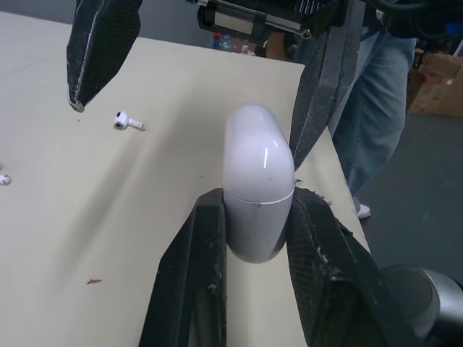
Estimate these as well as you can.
The longest measurement of the earbud case is around two inches.
